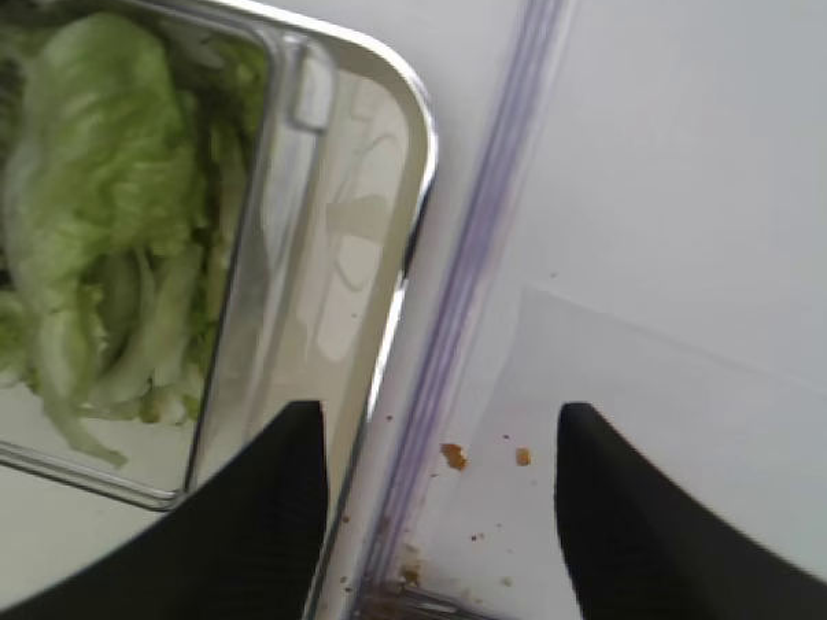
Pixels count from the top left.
The straight-line distance between the gripper tips and the lettuce seen at <98, 194> is 12 cm.
